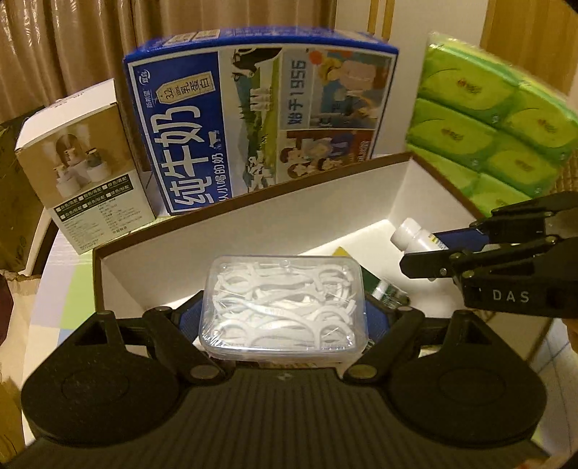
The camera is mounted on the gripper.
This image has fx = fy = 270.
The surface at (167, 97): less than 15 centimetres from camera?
No

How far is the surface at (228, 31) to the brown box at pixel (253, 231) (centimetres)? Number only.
21.5

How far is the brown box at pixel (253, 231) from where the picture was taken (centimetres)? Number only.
24.7

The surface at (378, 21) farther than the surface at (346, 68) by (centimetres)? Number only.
33.4

